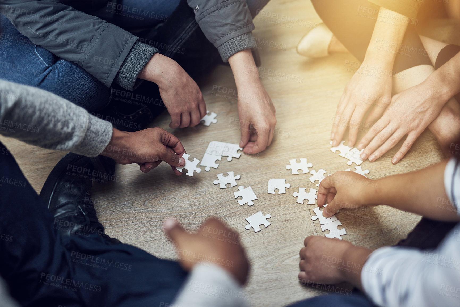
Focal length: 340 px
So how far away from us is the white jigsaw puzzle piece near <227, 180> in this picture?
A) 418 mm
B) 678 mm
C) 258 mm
B
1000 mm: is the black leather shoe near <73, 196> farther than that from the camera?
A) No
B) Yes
A
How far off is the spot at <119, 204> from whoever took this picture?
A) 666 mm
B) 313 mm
A
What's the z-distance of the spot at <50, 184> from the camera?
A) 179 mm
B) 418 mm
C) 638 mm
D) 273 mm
C
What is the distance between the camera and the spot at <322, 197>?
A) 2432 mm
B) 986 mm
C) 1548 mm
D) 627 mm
D
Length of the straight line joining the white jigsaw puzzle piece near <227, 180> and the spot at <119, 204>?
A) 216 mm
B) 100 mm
A
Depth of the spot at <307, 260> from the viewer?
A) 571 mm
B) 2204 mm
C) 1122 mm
A
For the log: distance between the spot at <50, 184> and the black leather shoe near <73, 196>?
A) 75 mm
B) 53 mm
B
